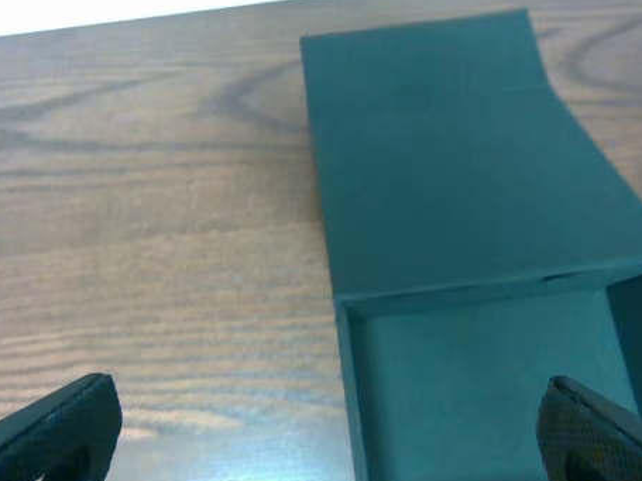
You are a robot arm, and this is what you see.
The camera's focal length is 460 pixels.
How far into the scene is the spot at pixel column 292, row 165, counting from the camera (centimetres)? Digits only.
36.9

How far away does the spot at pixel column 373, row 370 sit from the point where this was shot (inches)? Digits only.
12.8

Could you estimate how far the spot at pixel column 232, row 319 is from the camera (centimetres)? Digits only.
33.8

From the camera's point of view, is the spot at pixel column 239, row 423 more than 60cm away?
no

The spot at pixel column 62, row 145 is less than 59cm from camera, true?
yes

